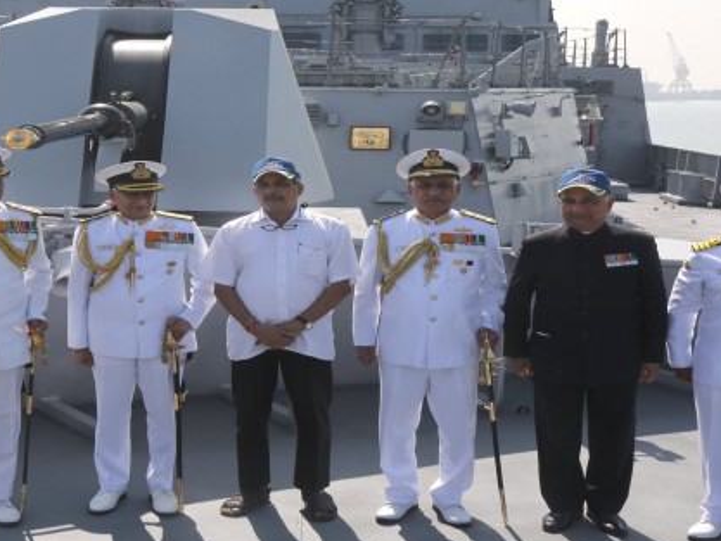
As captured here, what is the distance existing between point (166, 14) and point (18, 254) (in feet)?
9.08

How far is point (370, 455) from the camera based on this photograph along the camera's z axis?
16.7ft

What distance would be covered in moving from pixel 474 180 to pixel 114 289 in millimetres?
4969

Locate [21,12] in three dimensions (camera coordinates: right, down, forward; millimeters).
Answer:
(-4092, -3111, 14285)

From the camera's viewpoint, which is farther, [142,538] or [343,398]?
[343,398]

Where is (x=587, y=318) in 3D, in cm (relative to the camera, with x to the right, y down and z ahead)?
(76, 16, 401)

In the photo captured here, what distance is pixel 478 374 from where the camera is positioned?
4385 mm

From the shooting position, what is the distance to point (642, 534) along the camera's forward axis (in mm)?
4174

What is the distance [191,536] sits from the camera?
4.10 metres

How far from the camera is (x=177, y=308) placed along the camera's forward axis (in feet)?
14.3

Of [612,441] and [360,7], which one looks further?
[360,7]

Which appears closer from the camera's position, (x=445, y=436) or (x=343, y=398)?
(x=445, y=436)

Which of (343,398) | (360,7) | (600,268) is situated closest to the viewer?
(600,268)

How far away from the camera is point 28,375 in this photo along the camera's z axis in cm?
437

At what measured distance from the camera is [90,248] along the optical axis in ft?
14.1

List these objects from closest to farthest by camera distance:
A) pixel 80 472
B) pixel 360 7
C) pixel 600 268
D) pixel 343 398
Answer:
pixel 600 268 → pixel 80 472 → pixel 343 398 → pixel 360 7

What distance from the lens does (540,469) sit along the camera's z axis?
4.22m

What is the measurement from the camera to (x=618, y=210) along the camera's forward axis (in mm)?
16029

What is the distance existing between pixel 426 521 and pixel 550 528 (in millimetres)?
440

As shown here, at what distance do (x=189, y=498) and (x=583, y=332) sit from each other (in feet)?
5.31

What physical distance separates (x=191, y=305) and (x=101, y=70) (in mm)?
2497

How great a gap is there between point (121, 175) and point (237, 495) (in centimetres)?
128

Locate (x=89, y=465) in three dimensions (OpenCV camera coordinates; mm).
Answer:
(-1117, 804, 4873)
